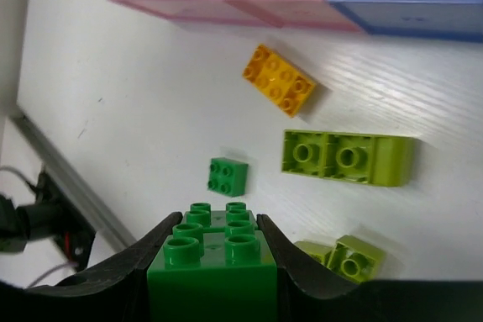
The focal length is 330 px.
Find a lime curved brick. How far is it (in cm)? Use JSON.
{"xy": [379, 160], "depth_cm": 20.3}
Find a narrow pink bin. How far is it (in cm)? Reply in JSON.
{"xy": [284, 2], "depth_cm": 20.1}
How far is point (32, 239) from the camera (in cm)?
50.4
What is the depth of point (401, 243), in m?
0.233
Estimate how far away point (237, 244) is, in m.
0.087
